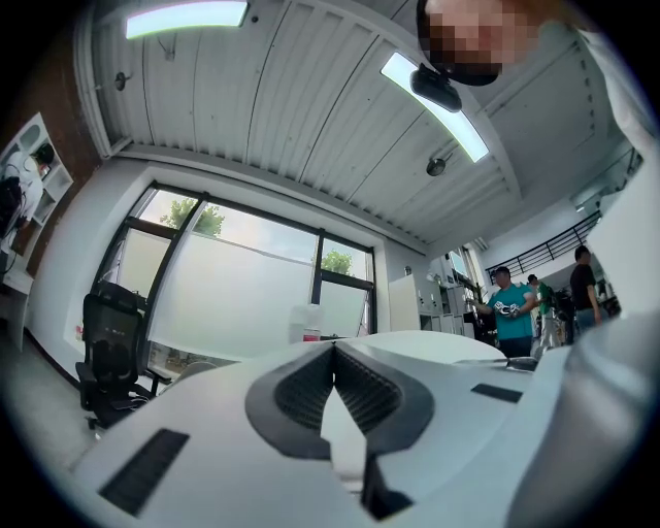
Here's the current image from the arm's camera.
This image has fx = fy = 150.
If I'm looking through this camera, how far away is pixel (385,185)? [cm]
Around 175.3 cm

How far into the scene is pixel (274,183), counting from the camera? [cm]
Around 164.0 cm

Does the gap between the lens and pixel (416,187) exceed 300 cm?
No

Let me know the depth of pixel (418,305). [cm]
Around 149.4 cm

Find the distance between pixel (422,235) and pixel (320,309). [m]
Around 2.400 m

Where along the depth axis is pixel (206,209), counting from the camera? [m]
Around 1.595 m

